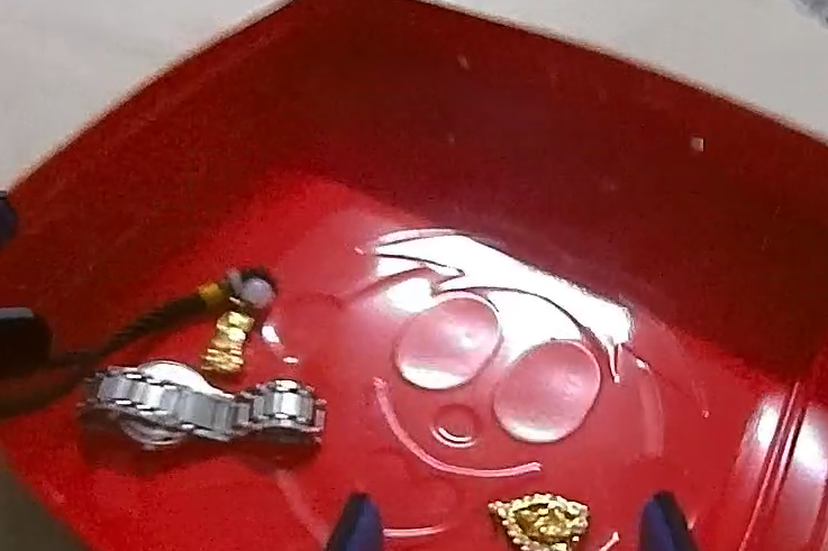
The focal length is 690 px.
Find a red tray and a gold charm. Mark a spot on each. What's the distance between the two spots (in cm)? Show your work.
Red tray: pixel (551, 264), depth ≈ 25.9 cm
Gold charm: pixel (544, 527), depth ≈ 19.2 cm
Gap across the image ≈ 8.3 cm
Depth gap = 25.9 − 19.2 = 6.7 cm
Total distance = √(gap across the image² + depth gap²) = √(8.3² + 6.7²) = 10.7 cm
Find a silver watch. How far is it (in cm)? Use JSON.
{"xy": [163, 405], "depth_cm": 19.4}
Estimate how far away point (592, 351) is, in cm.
23.6
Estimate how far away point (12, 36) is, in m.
0.356
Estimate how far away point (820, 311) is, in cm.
23.6
